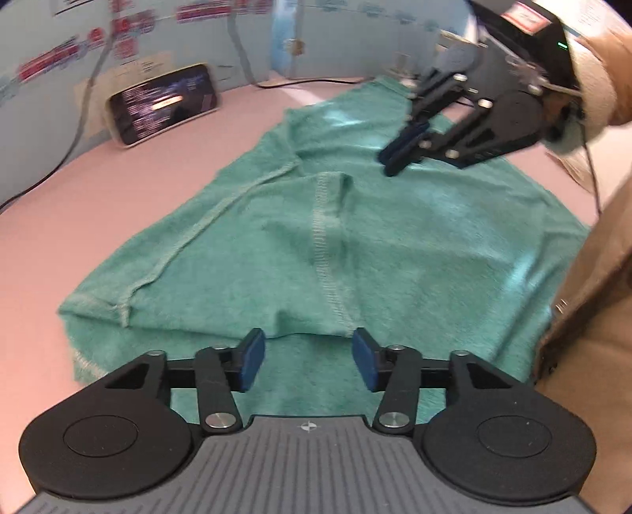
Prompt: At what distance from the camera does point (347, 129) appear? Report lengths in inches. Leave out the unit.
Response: 13.5

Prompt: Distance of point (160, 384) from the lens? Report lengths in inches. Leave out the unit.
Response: 2.9

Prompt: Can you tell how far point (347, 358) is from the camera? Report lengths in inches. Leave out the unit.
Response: 7.1

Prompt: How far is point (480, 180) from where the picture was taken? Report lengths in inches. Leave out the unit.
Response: 13.1

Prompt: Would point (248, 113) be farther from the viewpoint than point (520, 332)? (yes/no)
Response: Yes

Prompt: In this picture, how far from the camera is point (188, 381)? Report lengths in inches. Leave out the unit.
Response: 3.4

